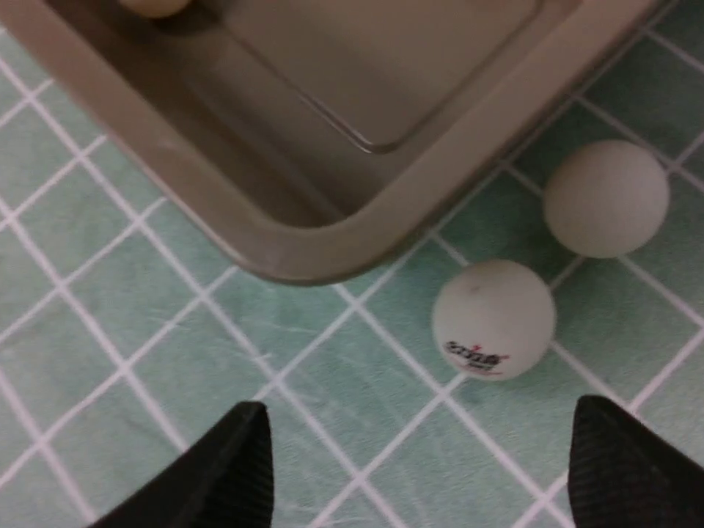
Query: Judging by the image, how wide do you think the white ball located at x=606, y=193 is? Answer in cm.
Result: It measures about 3.6 cm.
